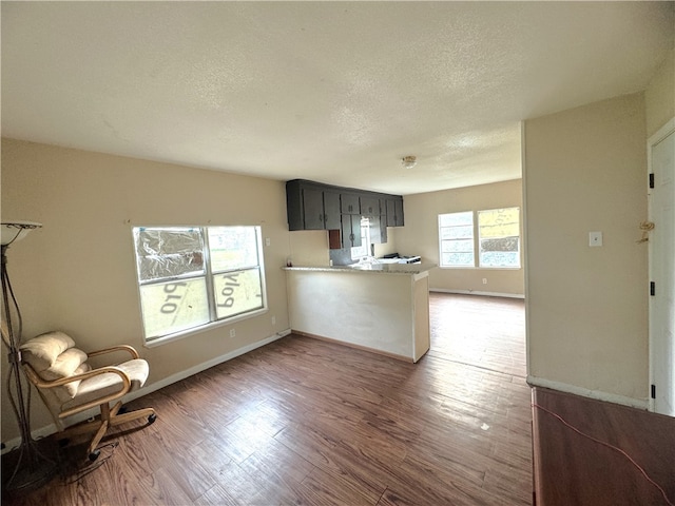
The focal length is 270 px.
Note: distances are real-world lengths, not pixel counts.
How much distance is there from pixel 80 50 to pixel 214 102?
64 centimetres

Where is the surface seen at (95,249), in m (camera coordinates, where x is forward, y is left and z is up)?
(2.45, 2.23, 0.03)

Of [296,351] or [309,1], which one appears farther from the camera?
[296,351]

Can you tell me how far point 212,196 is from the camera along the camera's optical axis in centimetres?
331

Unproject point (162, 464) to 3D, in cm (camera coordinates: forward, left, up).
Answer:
(181, 119, -144)

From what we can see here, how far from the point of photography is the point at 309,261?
15.1 feet

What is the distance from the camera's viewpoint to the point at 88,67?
133 centimetres

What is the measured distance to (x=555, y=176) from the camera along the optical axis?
2217 mm

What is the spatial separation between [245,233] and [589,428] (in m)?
3.72

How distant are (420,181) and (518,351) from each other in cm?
310

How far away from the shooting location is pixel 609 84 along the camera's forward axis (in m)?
1.77

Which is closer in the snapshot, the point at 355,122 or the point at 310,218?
the point at 355,122

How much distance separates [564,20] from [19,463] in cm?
392

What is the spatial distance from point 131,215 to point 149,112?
131cm

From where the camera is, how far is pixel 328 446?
6.17 ft

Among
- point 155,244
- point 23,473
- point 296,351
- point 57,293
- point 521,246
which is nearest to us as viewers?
point 23,473

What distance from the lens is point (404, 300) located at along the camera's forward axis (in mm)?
3033

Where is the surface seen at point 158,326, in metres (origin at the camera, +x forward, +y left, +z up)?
(2.94, 1.98, -0.81)

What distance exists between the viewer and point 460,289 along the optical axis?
6109mm

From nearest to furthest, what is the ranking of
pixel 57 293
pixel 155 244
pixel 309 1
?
pixel 309 1
pixel 57 293
pixel 155 244

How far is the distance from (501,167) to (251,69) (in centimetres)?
391

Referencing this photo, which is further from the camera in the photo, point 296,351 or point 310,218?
point 310,218

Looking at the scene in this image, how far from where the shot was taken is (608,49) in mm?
1406
